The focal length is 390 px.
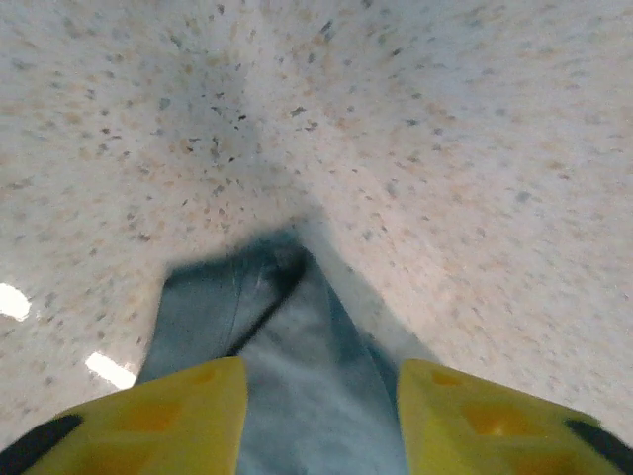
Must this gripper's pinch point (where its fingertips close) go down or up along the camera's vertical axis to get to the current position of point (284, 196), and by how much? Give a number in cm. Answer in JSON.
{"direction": "up", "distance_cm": 4.8}

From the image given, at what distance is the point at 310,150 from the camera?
0.129m

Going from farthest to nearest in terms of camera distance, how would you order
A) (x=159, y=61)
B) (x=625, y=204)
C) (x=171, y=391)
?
(x=625, y=204), (x=159, y=61), (x=171, y=391)

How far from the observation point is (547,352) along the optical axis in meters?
0.196

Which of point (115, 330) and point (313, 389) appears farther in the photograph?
point (313, 389)

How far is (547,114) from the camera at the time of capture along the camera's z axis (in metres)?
0.150

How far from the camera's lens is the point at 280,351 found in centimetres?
14.7

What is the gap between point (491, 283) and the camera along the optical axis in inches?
6.71

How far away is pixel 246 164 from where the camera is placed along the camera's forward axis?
0.411 ft

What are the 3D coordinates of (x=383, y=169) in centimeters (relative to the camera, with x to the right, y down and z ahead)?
(2.4, -2.4, 13.9)

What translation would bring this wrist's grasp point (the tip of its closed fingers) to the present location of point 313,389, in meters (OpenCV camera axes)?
(-0.003, 0.027, 0.062)

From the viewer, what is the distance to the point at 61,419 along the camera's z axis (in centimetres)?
6.3

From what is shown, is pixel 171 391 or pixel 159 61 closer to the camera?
pixel 171 391

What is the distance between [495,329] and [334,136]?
0.397ft

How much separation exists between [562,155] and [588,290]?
0.076 meters

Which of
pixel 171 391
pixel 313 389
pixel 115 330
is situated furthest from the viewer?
pixel 313 389

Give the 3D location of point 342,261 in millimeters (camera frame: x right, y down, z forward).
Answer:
(10, 9, 146)

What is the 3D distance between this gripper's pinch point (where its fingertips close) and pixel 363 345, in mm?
64

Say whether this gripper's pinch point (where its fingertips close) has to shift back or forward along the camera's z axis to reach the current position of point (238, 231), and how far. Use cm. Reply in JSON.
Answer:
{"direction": "forward", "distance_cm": 3.9}

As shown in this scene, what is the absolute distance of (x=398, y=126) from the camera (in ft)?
0.443

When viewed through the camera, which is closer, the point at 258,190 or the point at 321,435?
the point at 258,190

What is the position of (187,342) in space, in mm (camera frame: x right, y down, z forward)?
(-46, 38, 138)

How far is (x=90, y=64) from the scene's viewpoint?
0.105m

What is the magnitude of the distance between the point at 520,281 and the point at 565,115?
2.87 inches

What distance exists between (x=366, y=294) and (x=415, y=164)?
0.176ft

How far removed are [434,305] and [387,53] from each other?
10.2 centimetres

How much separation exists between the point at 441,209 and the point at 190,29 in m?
0.106
